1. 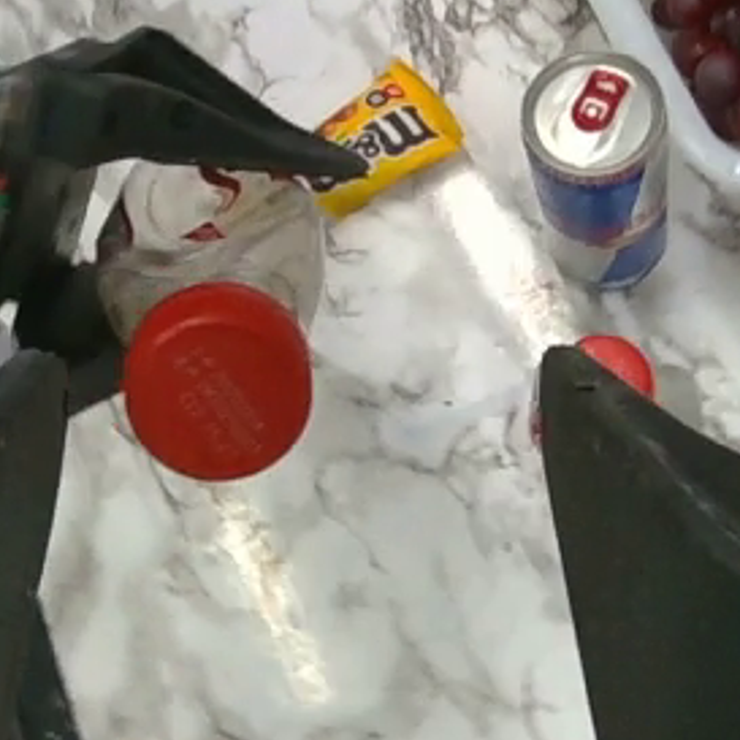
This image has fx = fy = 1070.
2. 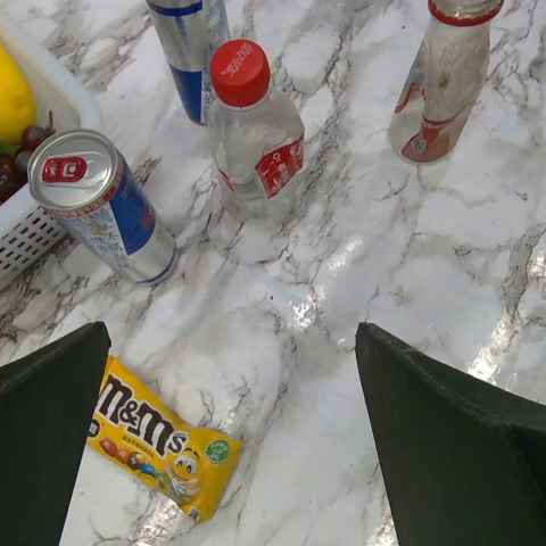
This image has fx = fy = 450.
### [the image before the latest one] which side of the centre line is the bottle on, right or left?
Left.

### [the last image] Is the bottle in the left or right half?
Right.

